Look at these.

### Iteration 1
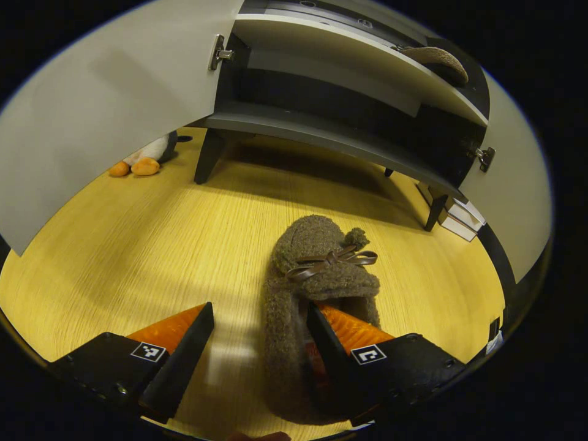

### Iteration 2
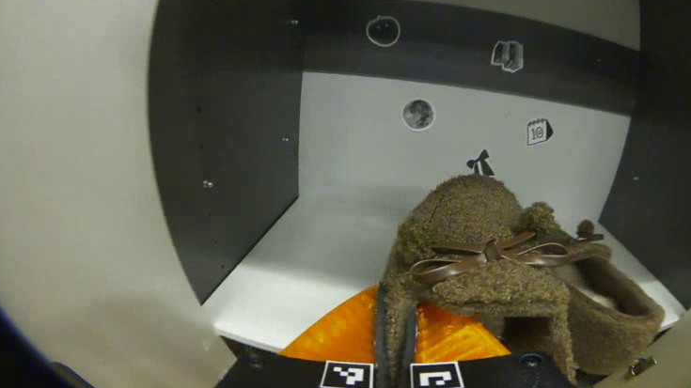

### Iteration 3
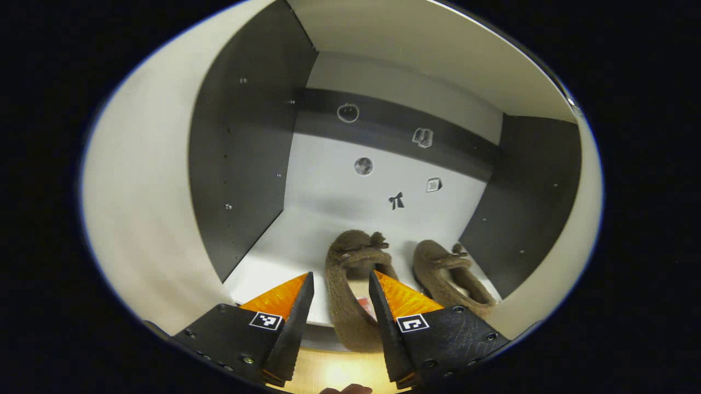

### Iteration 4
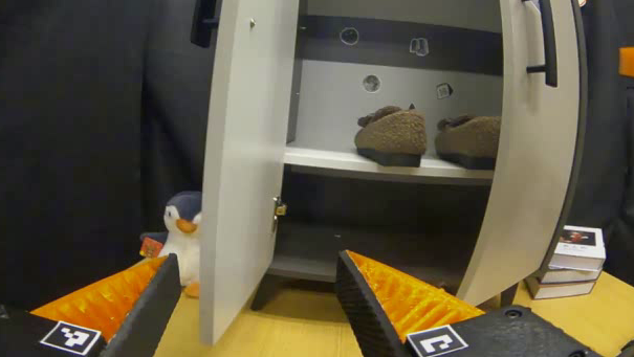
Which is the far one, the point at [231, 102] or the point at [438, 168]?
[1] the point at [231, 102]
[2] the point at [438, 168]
2
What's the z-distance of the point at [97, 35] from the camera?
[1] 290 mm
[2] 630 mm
2
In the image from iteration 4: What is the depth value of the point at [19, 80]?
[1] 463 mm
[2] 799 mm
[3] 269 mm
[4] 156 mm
1
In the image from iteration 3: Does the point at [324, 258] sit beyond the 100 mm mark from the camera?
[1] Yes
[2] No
1
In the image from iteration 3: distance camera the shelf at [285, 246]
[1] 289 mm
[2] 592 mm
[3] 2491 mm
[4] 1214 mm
1
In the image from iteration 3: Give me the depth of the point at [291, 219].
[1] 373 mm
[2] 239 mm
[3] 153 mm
1
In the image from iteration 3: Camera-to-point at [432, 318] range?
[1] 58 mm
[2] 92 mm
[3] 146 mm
1
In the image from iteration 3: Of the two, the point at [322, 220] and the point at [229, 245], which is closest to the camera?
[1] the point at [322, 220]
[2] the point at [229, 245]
2
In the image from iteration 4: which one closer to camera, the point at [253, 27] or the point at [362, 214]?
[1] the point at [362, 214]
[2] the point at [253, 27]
2
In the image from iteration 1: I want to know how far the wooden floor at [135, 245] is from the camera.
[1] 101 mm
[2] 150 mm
2
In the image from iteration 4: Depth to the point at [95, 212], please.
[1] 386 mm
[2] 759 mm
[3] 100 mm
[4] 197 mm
2
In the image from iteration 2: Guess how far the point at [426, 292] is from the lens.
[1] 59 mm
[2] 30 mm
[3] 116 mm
3
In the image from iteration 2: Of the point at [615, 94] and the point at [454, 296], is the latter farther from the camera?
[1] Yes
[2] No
2
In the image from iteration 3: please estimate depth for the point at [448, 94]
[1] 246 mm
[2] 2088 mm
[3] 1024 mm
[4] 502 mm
1
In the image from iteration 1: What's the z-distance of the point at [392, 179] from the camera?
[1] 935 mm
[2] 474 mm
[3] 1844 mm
2
